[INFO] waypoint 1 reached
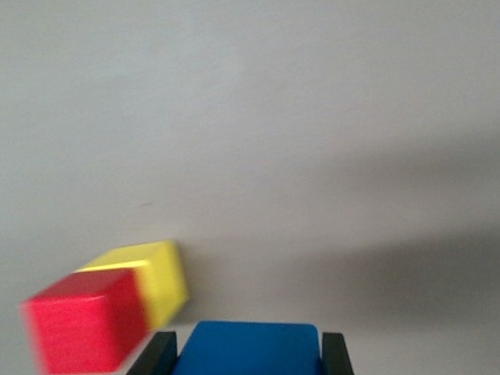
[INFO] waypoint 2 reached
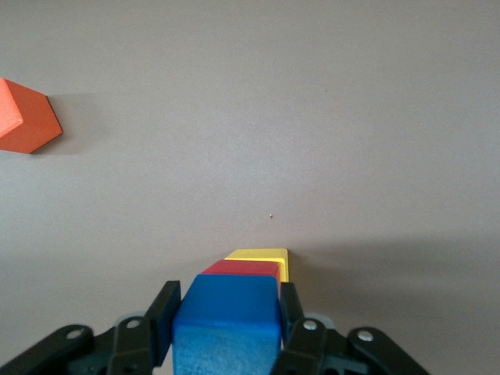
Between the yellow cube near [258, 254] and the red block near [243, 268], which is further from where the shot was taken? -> the yellow cube
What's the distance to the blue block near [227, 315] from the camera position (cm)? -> about 14.1 centimeters
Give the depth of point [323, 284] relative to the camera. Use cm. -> about 28.1 centimeters
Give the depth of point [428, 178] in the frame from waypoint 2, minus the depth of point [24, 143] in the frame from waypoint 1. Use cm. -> -9.3 centimeters
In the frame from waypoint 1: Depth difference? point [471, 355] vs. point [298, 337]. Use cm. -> about 15.0 centimeters
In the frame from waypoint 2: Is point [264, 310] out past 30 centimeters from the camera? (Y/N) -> N
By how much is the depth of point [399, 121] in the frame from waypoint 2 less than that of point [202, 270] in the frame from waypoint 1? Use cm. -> 7.8 centimeters
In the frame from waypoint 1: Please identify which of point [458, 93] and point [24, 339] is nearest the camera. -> point [458, 93]
